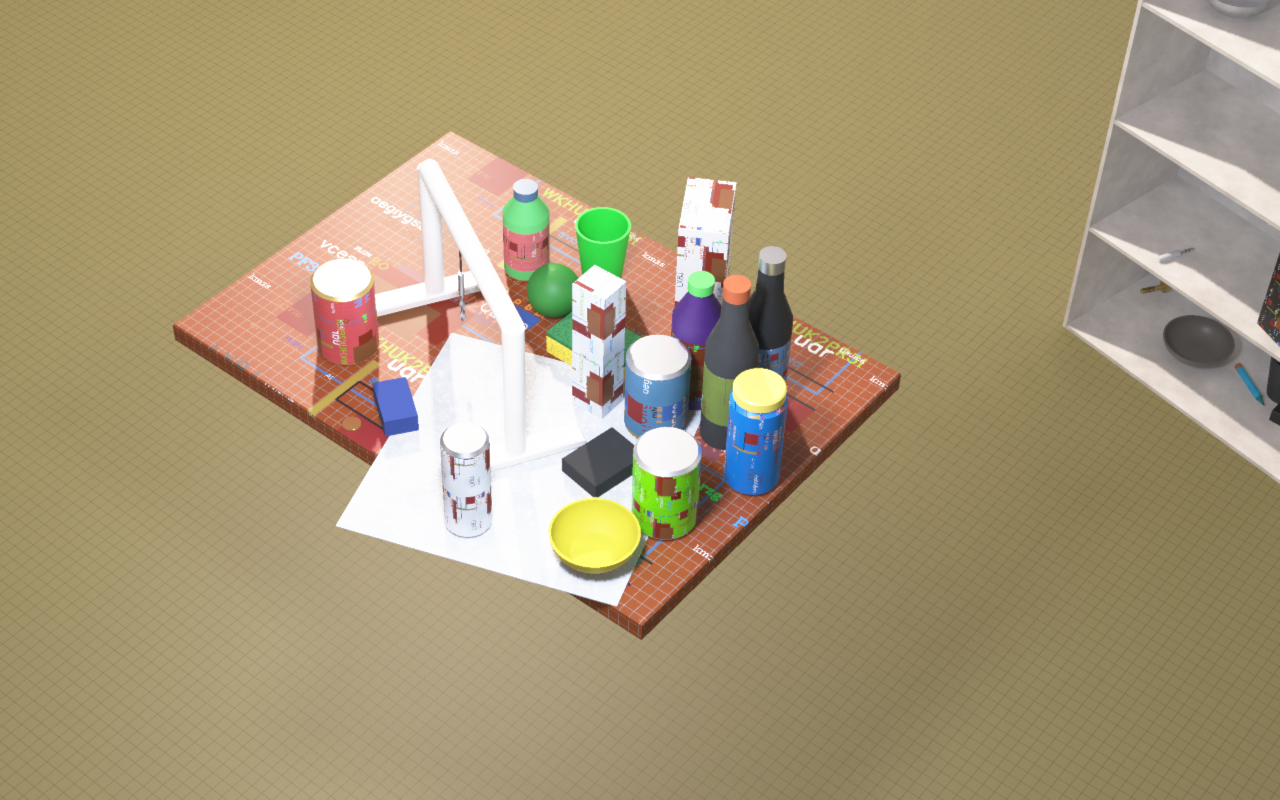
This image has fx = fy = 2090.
Which is farther away in this picture, the spot at <1013, 610> or the can @ <466, 479>?
The spot at <1013, 610>
Which would the camera see as farther away: the bowl @ <594, 534> or the spot at <599, 186>?
The spot at <599, 186>
Compute the depth of the bottle @ <525, 231> in camera coordinates.
2.55 meters
